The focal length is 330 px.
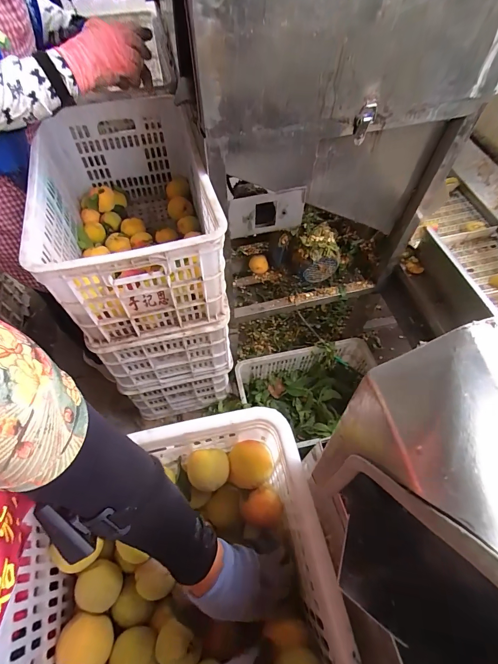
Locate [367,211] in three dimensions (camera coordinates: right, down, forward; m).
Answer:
(0.331, -0.337, 0.940)

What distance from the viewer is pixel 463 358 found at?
129mm

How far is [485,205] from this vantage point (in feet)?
4.187

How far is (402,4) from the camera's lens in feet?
1.815

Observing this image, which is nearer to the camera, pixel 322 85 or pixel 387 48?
pixel 322 85

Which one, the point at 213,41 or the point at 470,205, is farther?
the point at 470,205

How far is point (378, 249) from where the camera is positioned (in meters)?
1.200

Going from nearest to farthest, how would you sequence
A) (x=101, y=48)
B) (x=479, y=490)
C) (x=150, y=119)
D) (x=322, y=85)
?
(x=479, y=490) < (x=101, y=48) < (x=322, y=85) < (x=150, y=119)

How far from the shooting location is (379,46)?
0.653m

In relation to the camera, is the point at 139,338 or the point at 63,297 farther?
the point at 139,338

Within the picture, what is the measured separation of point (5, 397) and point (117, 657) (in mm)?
415

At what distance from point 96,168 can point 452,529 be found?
1.050 meters

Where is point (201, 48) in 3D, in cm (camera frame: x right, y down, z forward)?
(-7.1, -41.7, 49.1)

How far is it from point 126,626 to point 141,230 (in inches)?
31.74

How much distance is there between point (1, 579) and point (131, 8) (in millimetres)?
1316

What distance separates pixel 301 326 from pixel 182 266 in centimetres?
107.8

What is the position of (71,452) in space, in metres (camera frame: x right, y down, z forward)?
(-0.134, 0.090, 0.244)

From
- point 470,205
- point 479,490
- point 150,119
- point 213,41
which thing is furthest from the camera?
point 470,205

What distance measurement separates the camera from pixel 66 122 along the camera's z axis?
0.788 metres

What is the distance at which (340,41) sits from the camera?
0.551 meters

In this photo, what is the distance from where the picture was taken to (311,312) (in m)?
1.694

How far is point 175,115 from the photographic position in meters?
0.803

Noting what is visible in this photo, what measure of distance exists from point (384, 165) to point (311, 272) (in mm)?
418
